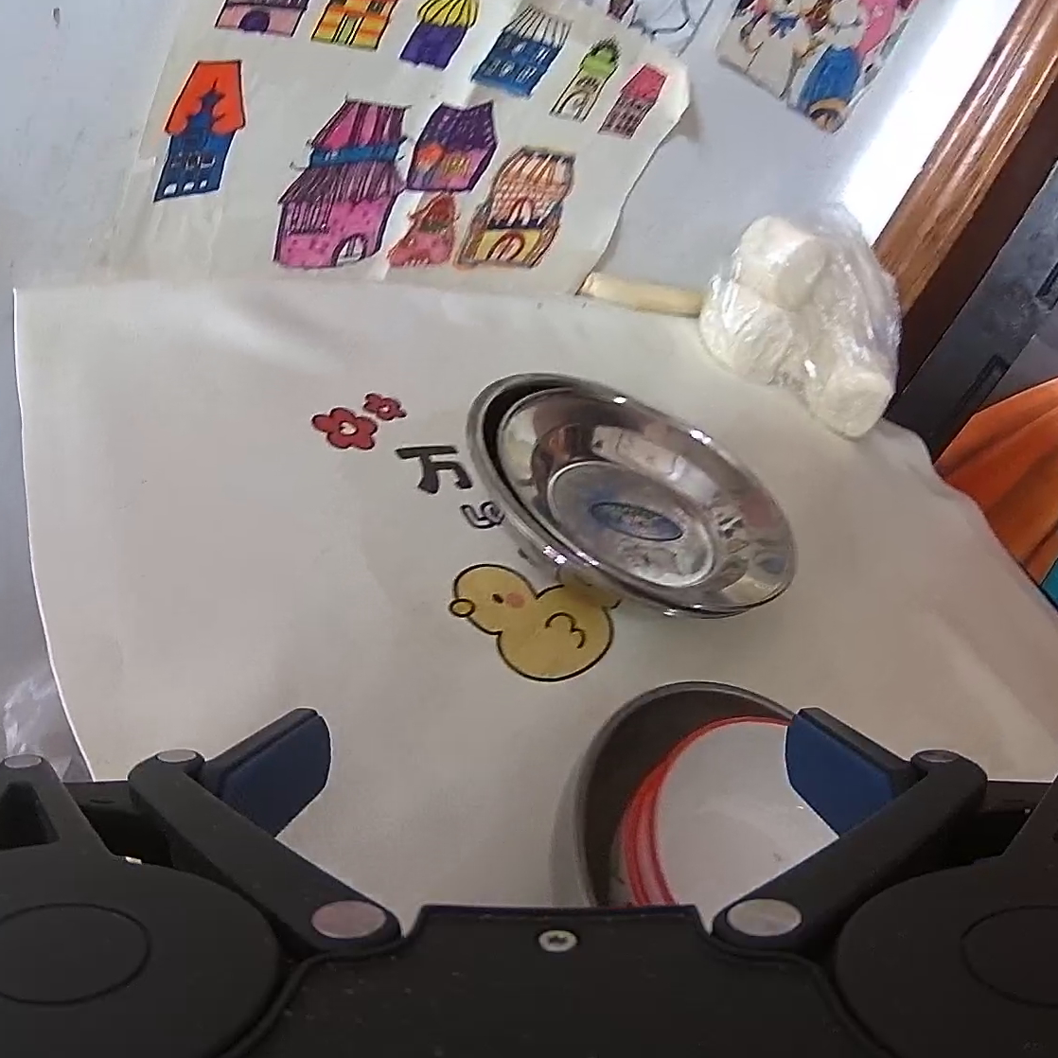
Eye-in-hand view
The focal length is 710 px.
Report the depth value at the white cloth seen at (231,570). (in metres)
approx. 0.236 metres
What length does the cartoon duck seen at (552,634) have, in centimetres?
approx. 6.8 centimetres
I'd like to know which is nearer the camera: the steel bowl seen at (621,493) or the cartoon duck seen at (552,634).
the cartoon duck
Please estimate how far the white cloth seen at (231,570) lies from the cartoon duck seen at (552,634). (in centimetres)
approx. 12.8 centimetres
